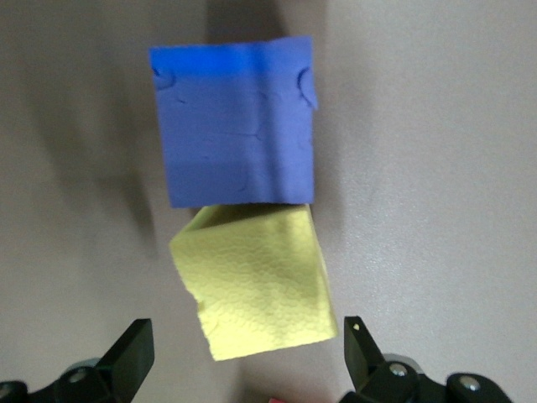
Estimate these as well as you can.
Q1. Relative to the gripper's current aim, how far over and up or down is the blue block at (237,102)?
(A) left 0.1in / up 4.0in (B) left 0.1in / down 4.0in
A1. A

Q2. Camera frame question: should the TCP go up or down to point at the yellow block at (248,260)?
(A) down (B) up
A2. B

